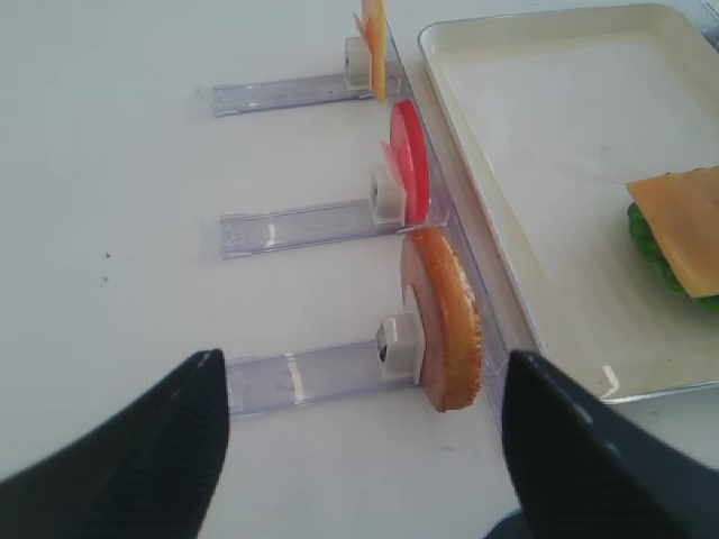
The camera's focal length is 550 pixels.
### In camera terms, does the TCP go up or down to point at the cheese slice?
up

### fingertips to the bun, forward component along the approach axis only? I need it in cm. Just the number.
12.4

### Measure the sideways offset of the bun from the jaws. I need it in cm. Just the number. Positive means right.
3.9

### pointing line of jaws within 2 cm of the red disc
(yes/no)
no

